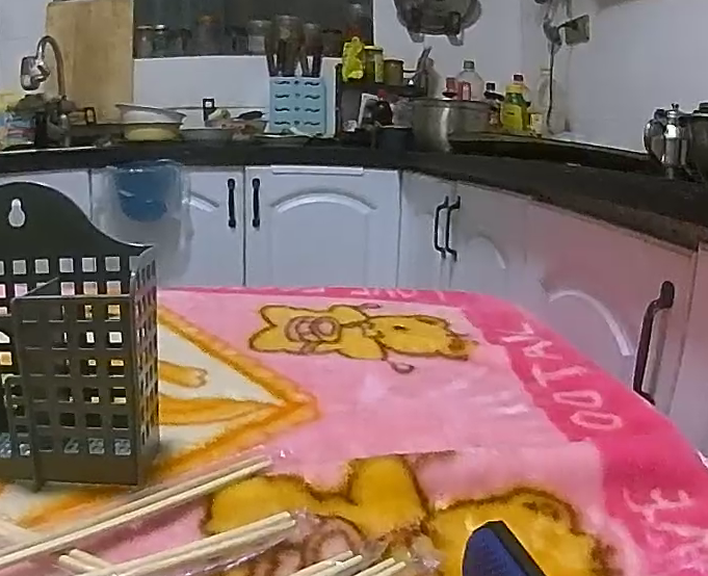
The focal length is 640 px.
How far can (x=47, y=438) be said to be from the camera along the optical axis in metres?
0.302

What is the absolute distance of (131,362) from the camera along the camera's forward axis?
0.297 meters

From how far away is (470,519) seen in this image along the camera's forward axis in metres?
0.315

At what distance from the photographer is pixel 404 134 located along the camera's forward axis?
6.148 ft

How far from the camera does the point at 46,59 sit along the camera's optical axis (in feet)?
5.542

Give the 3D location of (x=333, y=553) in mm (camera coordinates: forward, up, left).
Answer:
(277, -121, 6)

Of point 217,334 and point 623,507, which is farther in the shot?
point 217,334

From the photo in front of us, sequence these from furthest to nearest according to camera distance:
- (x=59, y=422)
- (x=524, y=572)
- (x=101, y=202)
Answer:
(x=101, y=202), (x=59, y=422), (x=524, y=572)

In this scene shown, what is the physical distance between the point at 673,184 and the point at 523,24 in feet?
6.006

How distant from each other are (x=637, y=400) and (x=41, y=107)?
6.251 feet

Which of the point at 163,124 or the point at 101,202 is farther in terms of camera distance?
the point at 163,124

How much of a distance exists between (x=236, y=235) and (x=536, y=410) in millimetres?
1291

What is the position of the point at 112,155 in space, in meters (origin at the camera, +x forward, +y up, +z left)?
(1.559, 0.357, 0.614)

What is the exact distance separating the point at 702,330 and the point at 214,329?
1.486 feet

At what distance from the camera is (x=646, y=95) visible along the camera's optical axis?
1.420 m

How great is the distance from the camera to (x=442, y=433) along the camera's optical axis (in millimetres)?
411

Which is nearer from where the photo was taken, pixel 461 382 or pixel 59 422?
pixel 59 422

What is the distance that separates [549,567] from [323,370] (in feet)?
0.899

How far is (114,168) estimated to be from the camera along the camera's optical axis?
154.6cm

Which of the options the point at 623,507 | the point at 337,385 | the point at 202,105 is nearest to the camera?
the point at 623,507

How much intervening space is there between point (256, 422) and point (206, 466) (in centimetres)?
6.7

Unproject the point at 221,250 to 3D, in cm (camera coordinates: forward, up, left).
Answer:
(165.8, 10.2, 34.5)

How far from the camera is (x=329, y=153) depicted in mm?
1644
